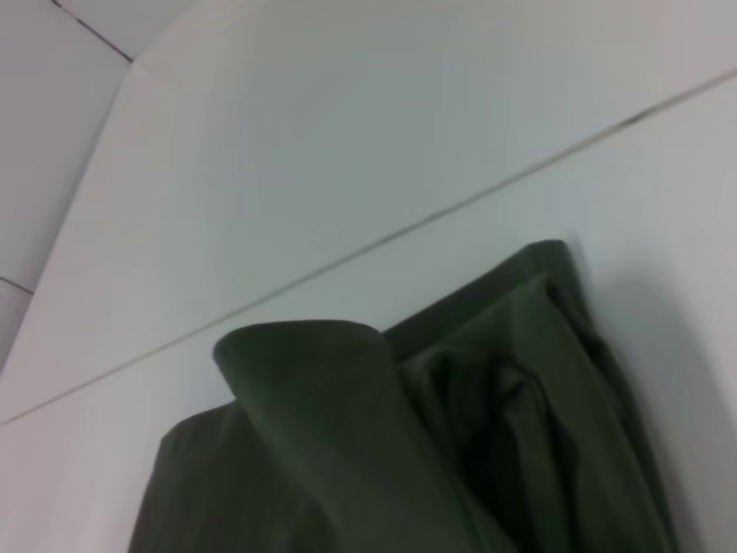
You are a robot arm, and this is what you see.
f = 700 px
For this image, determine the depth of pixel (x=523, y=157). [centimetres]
about 35.1 cm
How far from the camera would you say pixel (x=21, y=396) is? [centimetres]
about 68.1 cm
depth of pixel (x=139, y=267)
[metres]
about 0.633 m
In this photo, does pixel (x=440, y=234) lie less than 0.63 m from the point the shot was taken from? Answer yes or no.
yes
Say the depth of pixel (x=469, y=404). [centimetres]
about 25.7 cm
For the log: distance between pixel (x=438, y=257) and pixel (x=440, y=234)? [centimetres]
about 1.5 cm
